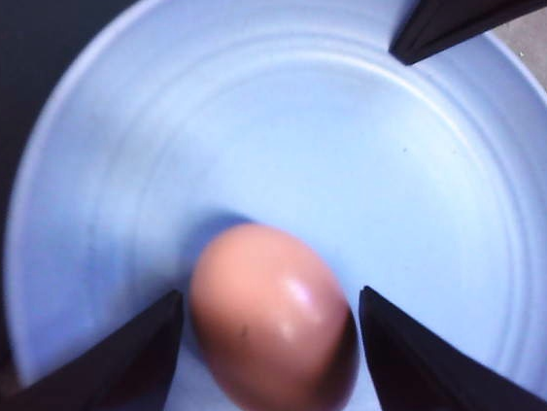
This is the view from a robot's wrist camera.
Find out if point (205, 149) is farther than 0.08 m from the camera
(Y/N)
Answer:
Y
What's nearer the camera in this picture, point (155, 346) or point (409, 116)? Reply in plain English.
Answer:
Point (155, 346) is nearer the lens.
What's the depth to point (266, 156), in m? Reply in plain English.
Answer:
0.170 m from the camera.
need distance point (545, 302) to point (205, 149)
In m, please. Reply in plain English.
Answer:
0.148 m
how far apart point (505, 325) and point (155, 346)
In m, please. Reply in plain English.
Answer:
Approximately 0.144 m.
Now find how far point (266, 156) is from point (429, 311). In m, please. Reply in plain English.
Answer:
The distance is about 0.088 m.
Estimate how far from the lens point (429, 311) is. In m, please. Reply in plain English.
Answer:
It's 0.174 m away.
